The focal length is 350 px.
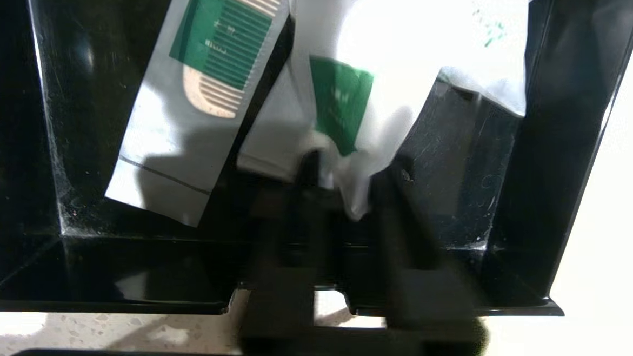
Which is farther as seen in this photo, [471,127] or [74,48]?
[471,127]

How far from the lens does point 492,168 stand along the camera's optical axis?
162 millimetres

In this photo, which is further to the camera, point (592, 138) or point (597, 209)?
point (597, 209)

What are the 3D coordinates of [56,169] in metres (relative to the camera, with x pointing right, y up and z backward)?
(-0.106, 0.004, -0.142)

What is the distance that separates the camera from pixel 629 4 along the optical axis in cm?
11.4

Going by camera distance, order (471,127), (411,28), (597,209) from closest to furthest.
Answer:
1. (411,28)
2. (471,127)
3. (597,209)

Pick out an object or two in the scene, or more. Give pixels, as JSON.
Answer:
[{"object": "pouch", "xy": [359, 142]}]

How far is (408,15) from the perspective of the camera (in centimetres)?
10.8

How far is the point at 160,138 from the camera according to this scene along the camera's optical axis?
0.140 m

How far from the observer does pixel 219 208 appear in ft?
0.502

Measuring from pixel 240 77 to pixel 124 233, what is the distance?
0.085m

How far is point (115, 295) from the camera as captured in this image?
123mm

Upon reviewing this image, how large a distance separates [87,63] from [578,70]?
18.5 centimetres

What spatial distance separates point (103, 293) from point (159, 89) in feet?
0.253

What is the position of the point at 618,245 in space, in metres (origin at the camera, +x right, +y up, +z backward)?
(0.173, -0.039, -0.200)

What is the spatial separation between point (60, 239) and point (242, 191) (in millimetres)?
79

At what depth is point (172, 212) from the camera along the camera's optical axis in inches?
5.92

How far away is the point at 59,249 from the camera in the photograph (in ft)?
0.464
